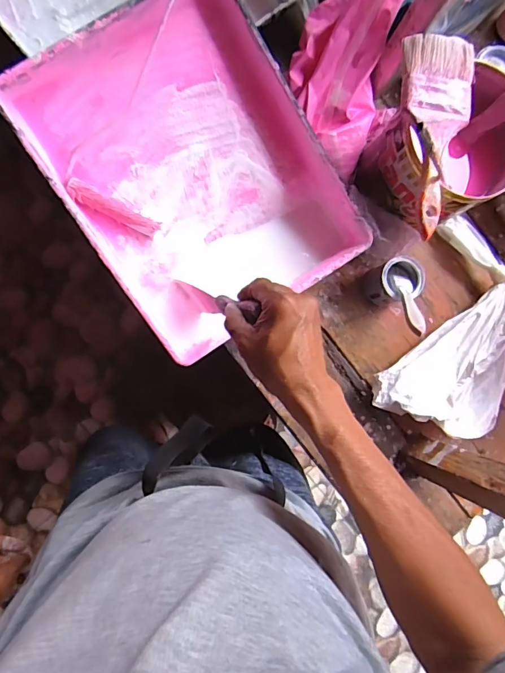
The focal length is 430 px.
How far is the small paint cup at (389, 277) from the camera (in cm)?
57.2
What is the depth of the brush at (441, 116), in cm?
43.7
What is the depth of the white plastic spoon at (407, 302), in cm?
52.0
